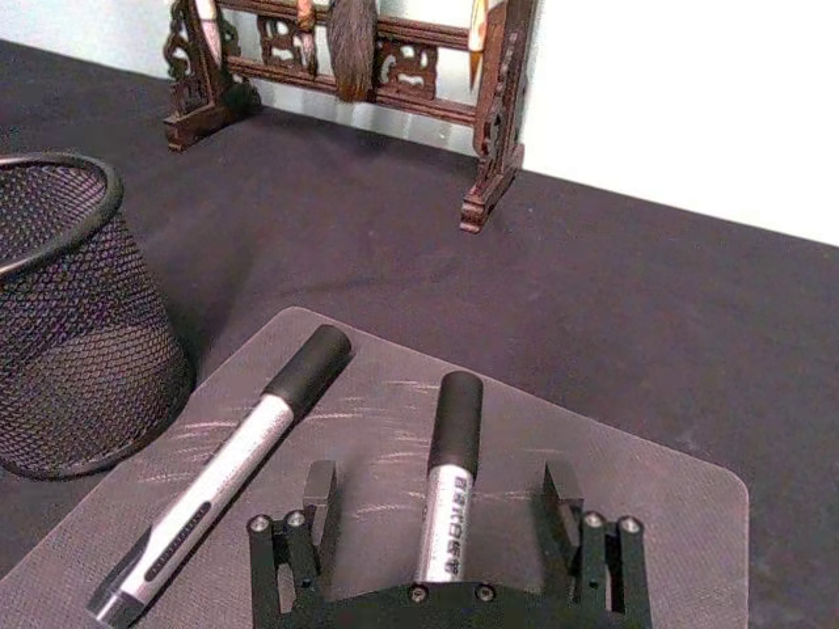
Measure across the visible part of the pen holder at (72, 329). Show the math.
Real size ≈ 12.1 cm
Edge pixels: (95, 159), (95, 472)
Size in pixels = 472 - 159 = 313 px
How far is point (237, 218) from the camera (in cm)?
34.0
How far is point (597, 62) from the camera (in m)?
0.34
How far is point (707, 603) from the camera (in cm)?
17.4
